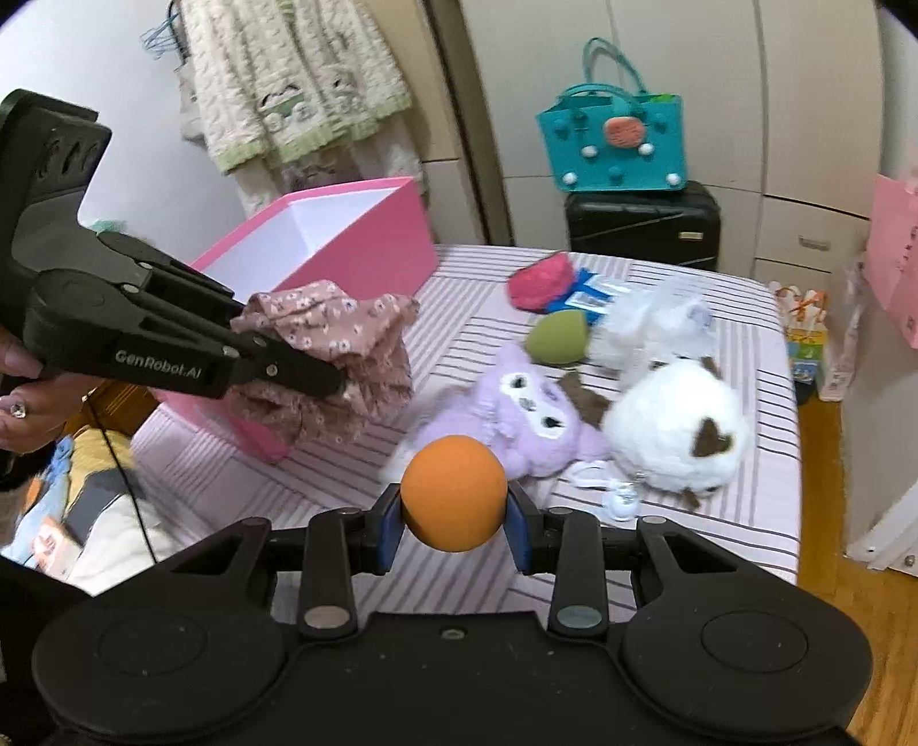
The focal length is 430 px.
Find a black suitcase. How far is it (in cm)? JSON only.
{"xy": [658, 226], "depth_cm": 76.7}
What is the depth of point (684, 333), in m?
0.235
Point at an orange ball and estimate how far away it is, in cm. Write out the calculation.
Pixel: (454, 485)
Edge pixels: (453, 435), (453, 551)
Apparent size = 551 − 435 = 116 px
Physical size ≈ 3.7 cm
Distance from the camera = focal length × physical size / apparent size = 430 × 3.7 / 116 = 13.7 cm
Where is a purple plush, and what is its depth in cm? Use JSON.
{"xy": [514, 410], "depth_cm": 24.4}
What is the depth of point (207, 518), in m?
0.289
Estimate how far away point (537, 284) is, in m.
0.348
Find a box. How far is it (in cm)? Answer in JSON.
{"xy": [361, 237], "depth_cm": 34.4}
